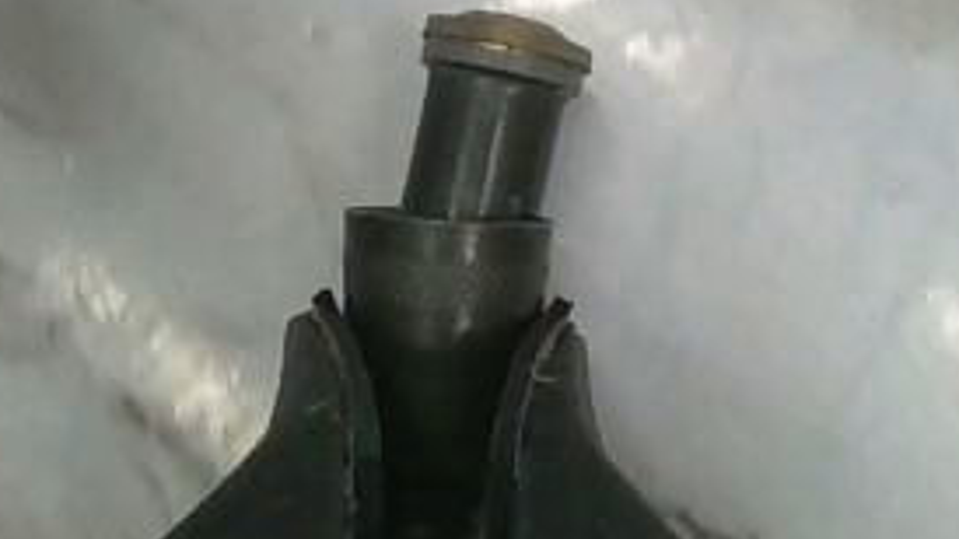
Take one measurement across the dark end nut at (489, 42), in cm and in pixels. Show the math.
Real size ~ 1.7 cm
Edge pixels: (425, 30), (589, 63)
Apparent size = sqrt((589 - 425)**2 + (63 - 30)**2) = 167 px
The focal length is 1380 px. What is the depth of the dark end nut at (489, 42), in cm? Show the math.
Distance from the camera = focal length * real size / apparent size = 1380 * 1.7 / 167 = 14.0 cm
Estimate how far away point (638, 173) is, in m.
0.158
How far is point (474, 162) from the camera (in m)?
0.136
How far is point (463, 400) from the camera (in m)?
0.123
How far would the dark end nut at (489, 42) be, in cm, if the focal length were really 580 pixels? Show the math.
Distance from the camera = focal length * real size / apparent size = 580 * 1.7 / 167 = 5.9 cm
